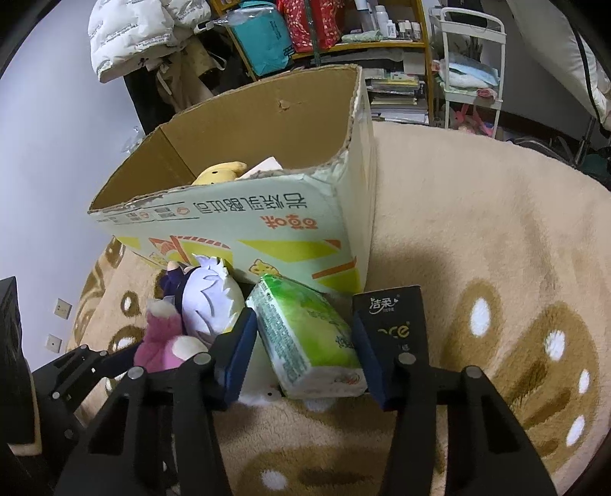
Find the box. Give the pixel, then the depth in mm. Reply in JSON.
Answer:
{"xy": [267, 213], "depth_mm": 98}

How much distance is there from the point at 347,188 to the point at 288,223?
3.1 cm

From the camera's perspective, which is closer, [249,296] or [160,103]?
[249,296]

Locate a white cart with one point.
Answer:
(469, 57)

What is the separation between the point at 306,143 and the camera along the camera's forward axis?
8.49 inches

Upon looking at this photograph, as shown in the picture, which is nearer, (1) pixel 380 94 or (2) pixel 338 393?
(2) pixel 338 393

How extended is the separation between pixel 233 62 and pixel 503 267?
1165 mm

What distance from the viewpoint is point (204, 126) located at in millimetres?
218

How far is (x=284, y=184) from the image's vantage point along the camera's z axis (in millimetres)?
80

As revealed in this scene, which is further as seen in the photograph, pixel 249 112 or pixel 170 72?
pixel 170 72

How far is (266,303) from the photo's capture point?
4.90 inches

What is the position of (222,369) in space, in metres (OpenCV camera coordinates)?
(-0.029, 0.041, 0.072)

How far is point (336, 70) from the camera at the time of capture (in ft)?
0.479

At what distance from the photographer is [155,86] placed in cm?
62.6

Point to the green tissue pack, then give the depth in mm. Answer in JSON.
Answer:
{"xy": [309, 336], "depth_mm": 98}

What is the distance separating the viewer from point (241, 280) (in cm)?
18.5

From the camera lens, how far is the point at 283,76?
0.161 m

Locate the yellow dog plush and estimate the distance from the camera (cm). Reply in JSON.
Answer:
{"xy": [219, 174], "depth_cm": 22.1}

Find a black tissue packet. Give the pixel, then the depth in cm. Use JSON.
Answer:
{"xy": [397, 320], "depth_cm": 12.9}

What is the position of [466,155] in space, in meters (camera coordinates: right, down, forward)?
(0.183, -0.110, 0.203)

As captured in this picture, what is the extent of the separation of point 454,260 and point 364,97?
0.135m

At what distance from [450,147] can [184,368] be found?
30.7 centimetres
